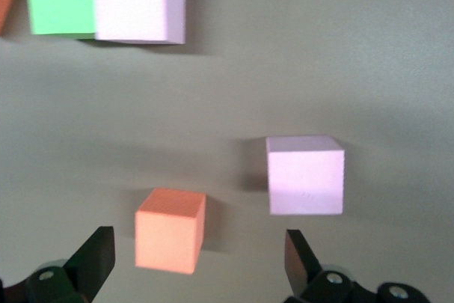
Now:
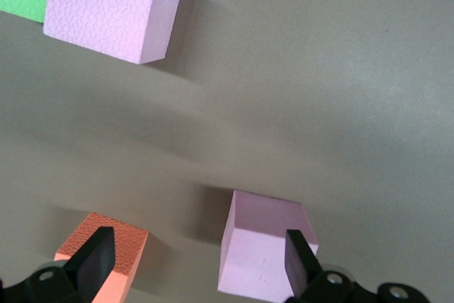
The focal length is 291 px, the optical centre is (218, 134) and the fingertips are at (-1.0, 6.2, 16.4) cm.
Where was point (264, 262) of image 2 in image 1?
[303, 178]
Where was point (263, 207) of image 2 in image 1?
[294, 140]
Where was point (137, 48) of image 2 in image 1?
[161, 28]
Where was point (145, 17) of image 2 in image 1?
[162, 5]
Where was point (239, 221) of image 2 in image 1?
[274, 149]
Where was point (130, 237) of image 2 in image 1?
[191, 198]
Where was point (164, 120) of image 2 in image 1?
[196, 94]
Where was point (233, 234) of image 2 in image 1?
[271, 158]
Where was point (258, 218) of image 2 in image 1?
[290, 146]
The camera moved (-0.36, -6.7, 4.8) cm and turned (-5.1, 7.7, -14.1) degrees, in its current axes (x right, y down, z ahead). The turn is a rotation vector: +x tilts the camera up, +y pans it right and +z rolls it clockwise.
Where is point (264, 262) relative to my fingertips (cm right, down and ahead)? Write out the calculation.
In image 1: (303, 178)
Lens distortion: small
With the camera's turn undone = (303, 178) rotated by (5.1, -7.7, 14.1) degrees = (252, 165)
Parallax in y = 165 − 262 = -97 px
Pixels from centre = 165 − 134 = 31 px
Depth = (focal length × move down − pixels from centre × move ahead) / parallax = (291 × (-6.7) − 31 × 4.8) / (-97) = (-1949.7 − 148.8) / (-97) = -2098.5 / (-97) = 21.6 cm
Right of the camera = (x − centre x) × depth / focal length = (264 − 218) × 21.6 / 291 = 3.4 cm
Down from the camera = (y − centre y) × depth / focal length = (262 − 134) × 21.6 / 291 = 9.5 cm
From the fingertips = (right, down, depth) − fingertips = (3.4, 9.5, 21.6) − (-1.0, 6.2, 16.4) = (4.4, 3.3, 5.2) cm
Between the fingers? no
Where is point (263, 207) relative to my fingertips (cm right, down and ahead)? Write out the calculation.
In image 1: (294, 140)
Lens distortion: small
With the camera's turn undone = (294, 140) rotated by (5.1, -7.7, 14.1) degrees = (253, 128)
Parallax in y = 128 − 207 = -79 px
Pixels from centre = 128 − 134 = -6 px
Depth = (focal length × move down − pixels from centre × move ahead) / parallax = (291 × (-6.7) − (-6) × 4.8) / (-79) = (-1949.7 − (-28.8)) / (-79) = -1920.9 / (-79) = 24.3 cm
Right of the camera = (x − centre x) × depth / focal length = (263 − 218) × 24.3 / 291 = 3.8 cm
Down from the camera = (y − centre y) × depth / focal length = (207 − 134) × 24.3 / 291 = 6.1 cm
From the fingertips = (right, down, depth) − fingertips = (3.8, 6.1, 24.3) − (-1.0, 6.2, 16.4) = (4.8, -0.1, 7.9) cm
Between the fingers? no
